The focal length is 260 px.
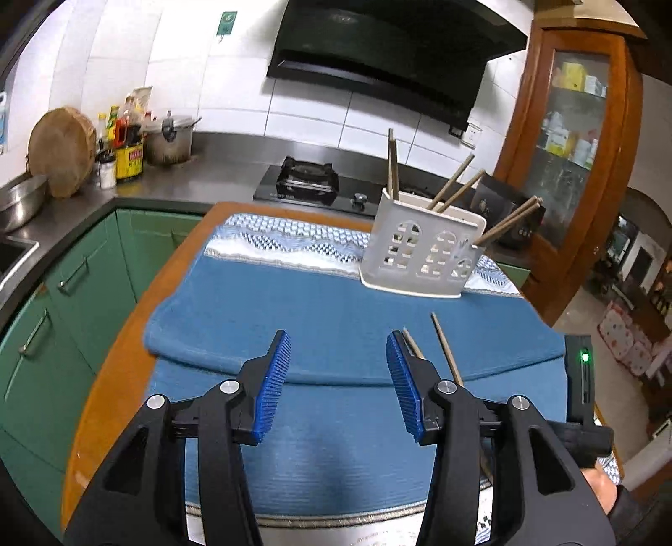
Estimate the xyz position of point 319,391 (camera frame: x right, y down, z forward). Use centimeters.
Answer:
(-1.9, 12.2, 24.3)

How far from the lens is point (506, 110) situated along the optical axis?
3.118 feet

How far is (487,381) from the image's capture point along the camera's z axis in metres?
0.292

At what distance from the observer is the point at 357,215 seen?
0.725 meters

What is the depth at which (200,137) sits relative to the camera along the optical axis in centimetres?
89.8

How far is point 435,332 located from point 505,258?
27.28 inches

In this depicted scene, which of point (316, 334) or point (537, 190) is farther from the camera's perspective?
point (537, 190)

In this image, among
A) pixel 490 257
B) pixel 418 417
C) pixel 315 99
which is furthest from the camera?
pixel 315 99

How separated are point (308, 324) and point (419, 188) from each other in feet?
3.013

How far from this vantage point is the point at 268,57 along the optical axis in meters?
0.762

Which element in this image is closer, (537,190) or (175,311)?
(175,311)

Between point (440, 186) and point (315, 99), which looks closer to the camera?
point (315, 99)

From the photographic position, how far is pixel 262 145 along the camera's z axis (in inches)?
38.09

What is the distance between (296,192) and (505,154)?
112.7 cm

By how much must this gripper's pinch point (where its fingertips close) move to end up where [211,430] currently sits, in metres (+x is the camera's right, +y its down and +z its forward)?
(-0.034, 0.008, -0.076)

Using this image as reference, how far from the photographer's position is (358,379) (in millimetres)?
255

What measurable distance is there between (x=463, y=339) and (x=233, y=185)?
28.85 inches

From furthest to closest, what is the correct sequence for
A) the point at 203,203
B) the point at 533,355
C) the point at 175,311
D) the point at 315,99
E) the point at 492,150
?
1. the point at 492,150
2. the point at 315,99
3. the point at 203,203
4. the point at 533,355
5. the point at 175,311

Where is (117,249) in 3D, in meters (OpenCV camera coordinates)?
(-0.684, -0.068, 0.584)

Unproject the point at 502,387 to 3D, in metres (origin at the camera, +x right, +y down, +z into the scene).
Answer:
(0.229, 0.163, 0.284)

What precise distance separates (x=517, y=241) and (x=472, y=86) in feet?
2.342

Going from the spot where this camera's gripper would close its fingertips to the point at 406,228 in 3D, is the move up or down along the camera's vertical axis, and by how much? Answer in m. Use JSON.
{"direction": "up", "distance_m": 0.094}

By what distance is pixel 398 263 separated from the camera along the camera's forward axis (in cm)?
37.8

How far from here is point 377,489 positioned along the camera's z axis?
165mm

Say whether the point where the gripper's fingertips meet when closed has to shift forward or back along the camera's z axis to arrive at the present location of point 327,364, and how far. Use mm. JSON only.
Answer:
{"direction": "forward", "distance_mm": 131}

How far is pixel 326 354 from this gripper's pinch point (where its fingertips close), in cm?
15.4

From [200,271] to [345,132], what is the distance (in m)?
0.927
